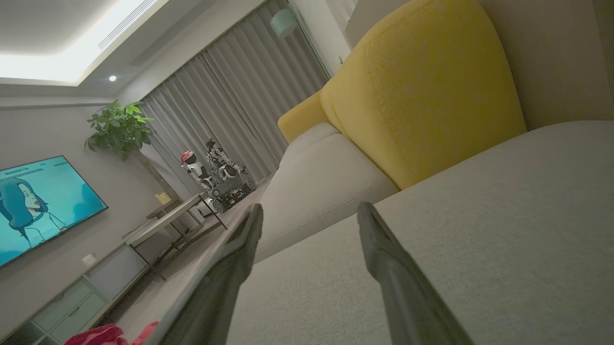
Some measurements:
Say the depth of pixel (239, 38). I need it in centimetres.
338.2 centimetres
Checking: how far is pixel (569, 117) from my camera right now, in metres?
0.439 metres
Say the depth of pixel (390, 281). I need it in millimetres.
75 millimetres
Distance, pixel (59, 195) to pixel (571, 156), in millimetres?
3371 millimetres
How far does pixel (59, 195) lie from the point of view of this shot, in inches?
87.3 inches
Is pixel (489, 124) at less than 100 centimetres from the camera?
Yes
